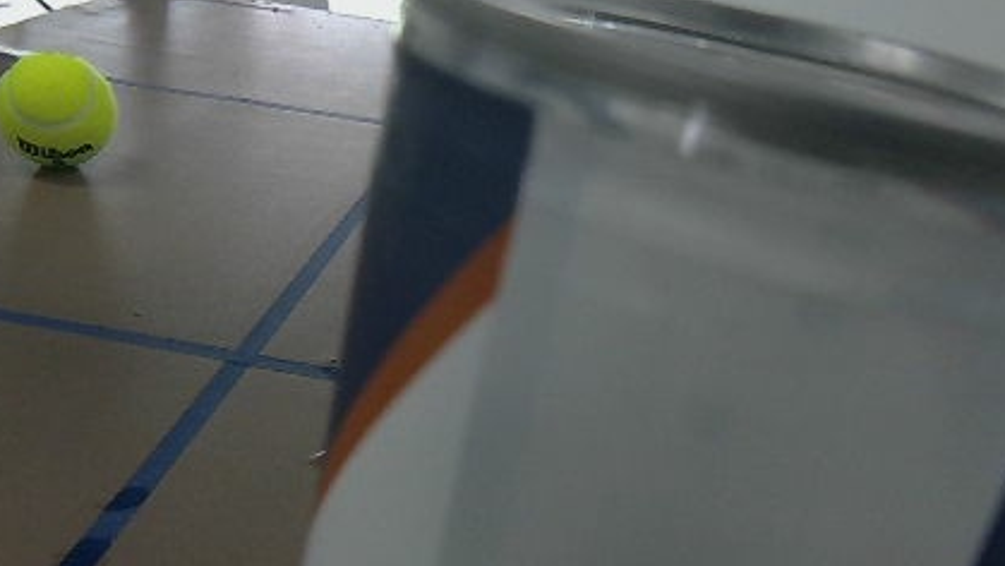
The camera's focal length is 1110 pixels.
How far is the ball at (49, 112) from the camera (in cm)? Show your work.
Actual size: about 6.7 cm
Edges: (14, 148), (95, 67)
Apparent size = sqrt((95 - 14)^2 + (148 - 67)^2) = 115 px
Distance from the camera = focal length * actual size / apparent size = 1110 * 6.7 / 115 = 64.7 cm
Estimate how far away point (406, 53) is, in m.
0.129
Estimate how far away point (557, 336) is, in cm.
11.6
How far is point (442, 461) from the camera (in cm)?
12.3
